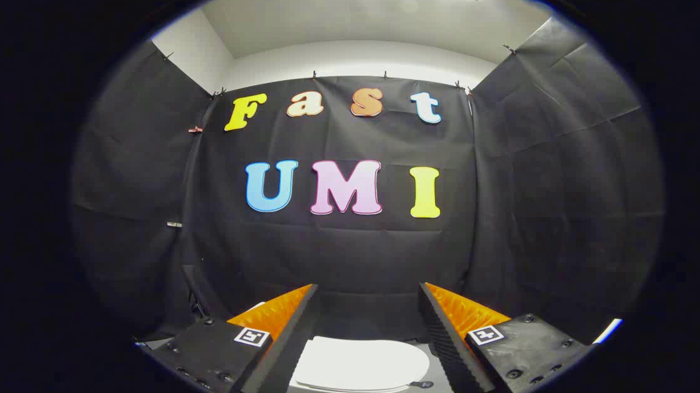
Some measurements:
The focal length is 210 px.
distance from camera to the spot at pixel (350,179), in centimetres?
Close to 104.1 centimetres.
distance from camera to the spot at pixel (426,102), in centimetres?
Close to 121.0 centimetres.
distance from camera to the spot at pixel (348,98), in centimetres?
Close to 122.3 centimetres.
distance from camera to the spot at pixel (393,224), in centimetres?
Close to 98.3 centimetres.
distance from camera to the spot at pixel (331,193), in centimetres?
Close to 102.2 centimetres.
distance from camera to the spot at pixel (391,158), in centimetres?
Close to 108.7 centimetres.
